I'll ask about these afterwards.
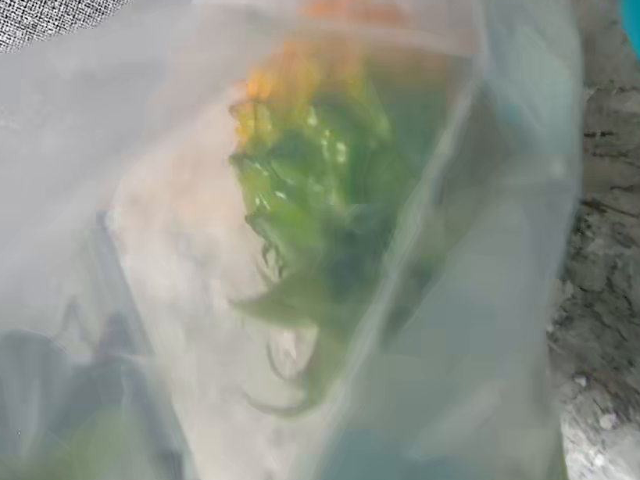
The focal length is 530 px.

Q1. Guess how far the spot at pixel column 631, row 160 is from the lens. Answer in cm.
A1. 21.9

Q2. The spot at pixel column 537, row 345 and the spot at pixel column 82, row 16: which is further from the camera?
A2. spot at pixel column 82, row 16

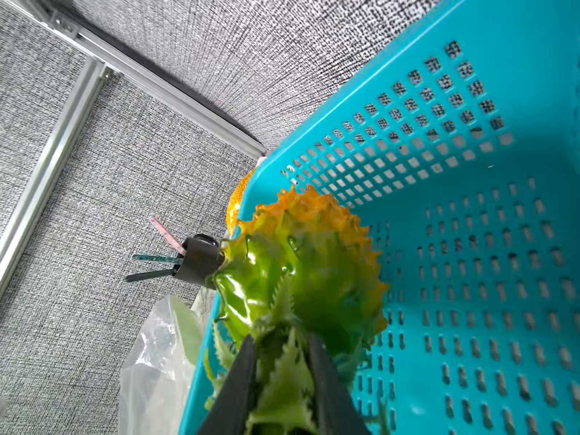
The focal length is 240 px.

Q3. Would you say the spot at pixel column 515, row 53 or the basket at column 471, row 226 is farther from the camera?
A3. basket at column 471, row 226

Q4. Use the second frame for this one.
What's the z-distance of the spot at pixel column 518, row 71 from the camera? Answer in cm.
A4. 13.2

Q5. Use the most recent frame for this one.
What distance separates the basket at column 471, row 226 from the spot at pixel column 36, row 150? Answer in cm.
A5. 74.3

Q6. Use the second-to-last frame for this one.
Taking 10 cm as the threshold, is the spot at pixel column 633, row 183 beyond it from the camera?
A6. yep

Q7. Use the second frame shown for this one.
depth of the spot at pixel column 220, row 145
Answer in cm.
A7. 65.1

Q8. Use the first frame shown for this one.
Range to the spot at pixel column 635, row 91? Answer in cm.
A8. 22.2

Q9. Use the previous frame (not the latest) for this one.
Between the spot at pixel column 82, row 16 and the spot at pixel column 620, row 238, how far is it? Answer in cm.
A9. 64.1

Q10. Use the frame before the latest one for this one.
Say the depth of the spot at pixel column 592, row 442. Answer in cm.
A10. 21.3

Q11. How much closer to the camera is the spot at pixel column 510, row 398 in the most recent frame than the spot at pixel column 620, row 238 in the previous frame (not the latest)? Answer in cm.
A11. 8.8

